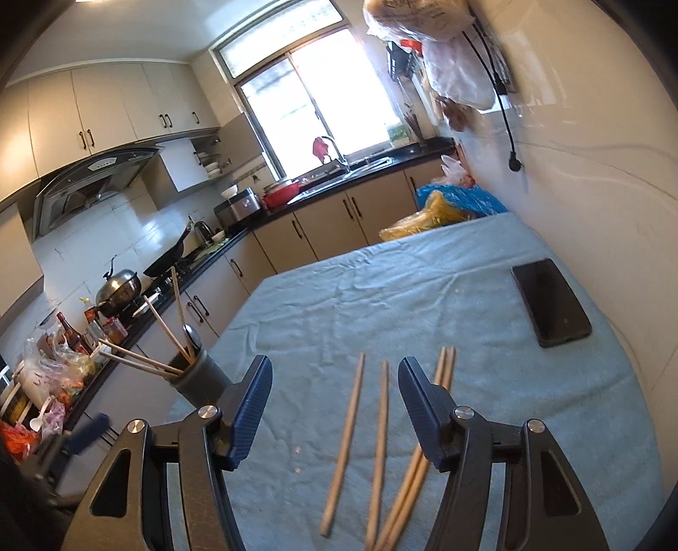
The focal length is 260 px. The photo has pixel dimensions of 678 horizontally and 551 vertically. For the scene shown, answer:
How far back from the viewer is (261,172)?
2028mm

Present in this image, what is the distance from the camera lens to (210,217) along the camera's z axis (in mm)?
2094

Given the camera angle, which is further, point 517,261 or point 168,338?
point 168,338

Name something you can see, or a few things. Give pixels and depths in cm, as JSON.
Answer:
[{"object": "blue cloth", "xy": [339, 305], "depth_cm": 47.7}, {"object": "black phone", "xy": [549, 303], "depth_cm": 24.8}]

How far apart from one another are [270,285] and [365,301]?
35.2 cm

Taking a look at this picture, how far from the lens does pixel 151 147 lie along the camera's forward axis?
109.0 cm

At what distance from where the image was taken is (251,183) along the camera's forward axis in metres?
2.10

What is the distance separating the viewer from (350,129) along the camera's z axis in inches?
69.93

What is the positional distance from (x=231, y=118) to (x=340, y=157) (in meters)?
1.09

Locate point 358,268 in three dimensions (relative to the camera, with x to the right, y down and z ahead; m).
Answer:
(0.053, -0.055, 0.572)

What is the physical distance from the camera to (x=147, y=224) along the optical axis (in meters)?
1.47

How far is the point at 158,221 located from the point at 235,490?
195.0cm

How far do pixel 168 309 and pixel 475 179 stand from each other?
158.1cm

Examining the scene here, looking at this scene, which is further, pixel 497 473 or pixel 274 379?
pixel 274 379

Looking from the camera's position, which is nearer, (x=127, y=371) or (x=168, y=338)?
(x=127, y=371)

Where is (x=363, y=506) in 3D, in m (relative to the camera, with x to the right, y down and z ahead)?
(0.026, 0.190, 0.173)

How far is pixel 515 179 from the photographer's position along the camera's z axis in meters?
0.57

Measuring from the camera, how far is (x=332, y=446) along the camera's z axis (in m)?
0.24
